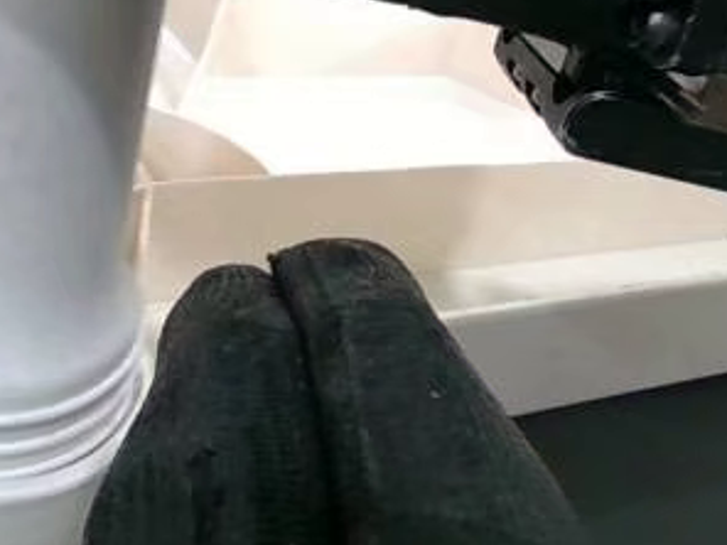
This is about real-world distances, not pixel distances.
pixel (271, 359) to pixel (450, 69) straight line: 338 millimeters.
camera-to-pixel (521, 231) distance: 263 millimeters.
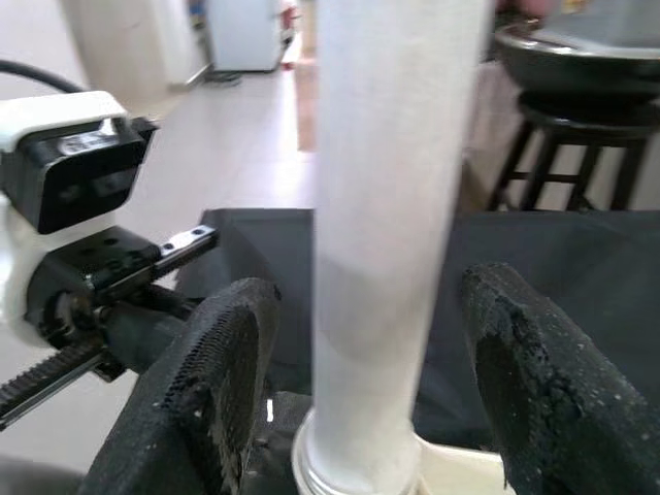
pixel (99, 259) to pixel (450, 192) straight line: 142 millimeters.
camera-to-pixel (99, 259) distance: 172 millimeters.
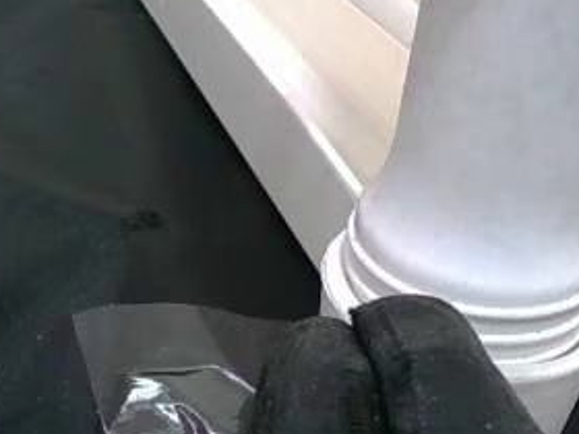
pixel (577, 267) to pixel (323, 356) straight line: 70 millimeters.
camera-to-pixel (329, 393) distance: 73 millimeters.
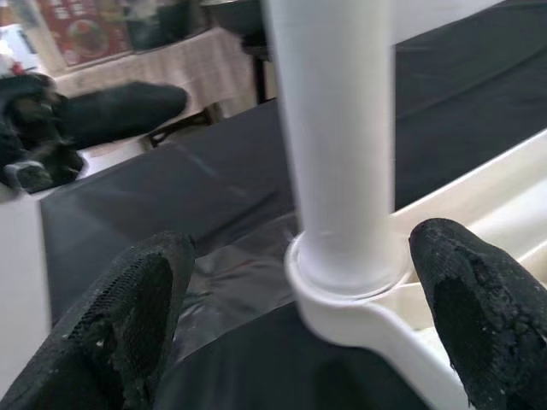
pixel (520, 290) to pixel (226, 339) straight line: 164 millimeters.
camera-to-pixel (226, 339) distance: 197 millimeters.
